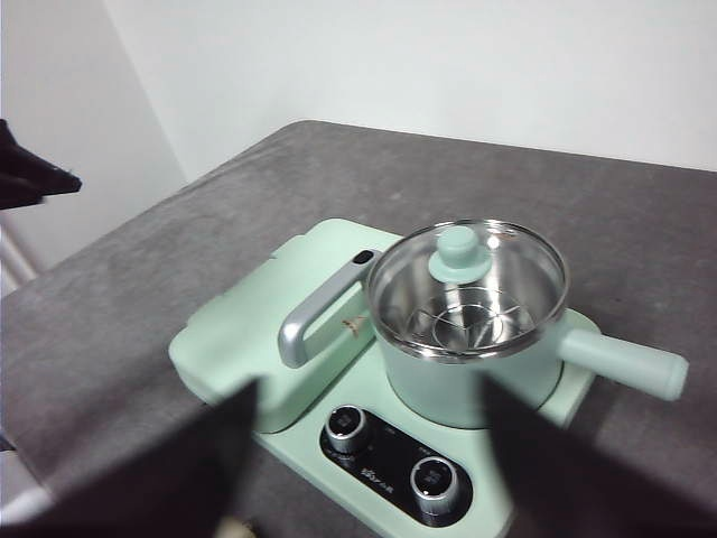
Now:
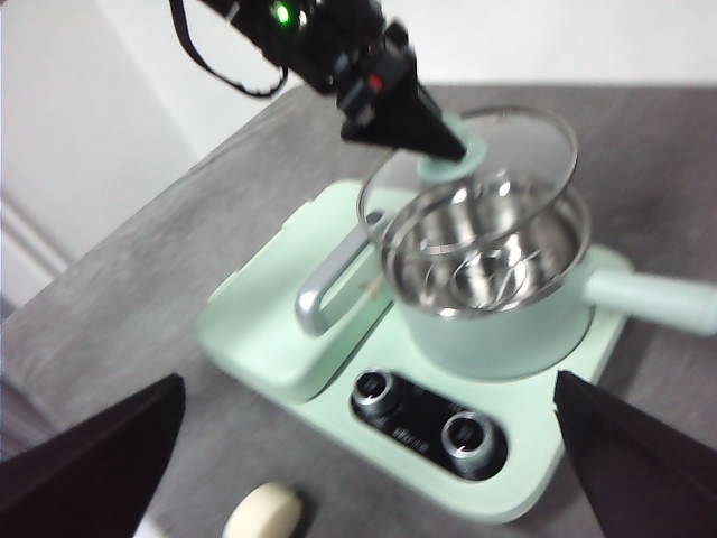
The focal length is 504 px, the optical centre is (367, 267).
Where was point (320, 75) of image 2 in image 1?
moved
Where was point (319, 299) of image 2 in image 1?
[303, 331]
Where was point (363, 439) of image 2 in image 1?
[330, 476]
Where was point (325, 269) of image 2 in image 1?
[310, 301]
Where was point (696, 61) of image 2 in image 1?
[672, 146]
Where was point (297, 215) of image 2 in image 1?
[285, 247]
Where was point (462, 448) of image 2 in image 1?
[427, 493]
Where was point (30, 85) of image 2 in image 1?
[29, 90]
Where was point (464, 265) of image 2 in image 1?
[447, 311]
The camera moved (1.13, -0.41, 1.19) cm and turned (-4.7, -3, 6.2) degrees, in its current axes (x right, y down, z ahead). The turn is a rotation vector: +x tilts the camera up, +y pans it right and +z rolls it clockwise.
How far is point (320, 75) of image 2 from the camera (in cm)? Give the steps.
Same point in image 1: it moved, so can't triangulate
Estimated depth ≈ 33.6 cm
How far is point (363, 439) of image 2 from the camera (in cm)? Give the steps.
Same point in image 1: (330, 476)
Lens distortion: small
With the camera's turn undone = (330, 476) rotated by (4.7, 3, -6.2) degrees = (377, 430)
Shift in x = 377 - 363 = 14 px
Pixels from centre = 377 - 367 = 10 px
Depth = (focal length · move right - pixels from centre · move ahead) / shift = (504 · 1.13 - 10 · 1.19) / 14 = (569.52 - 11.9) / 14 = 557.62 / 14 = 39.8 cm
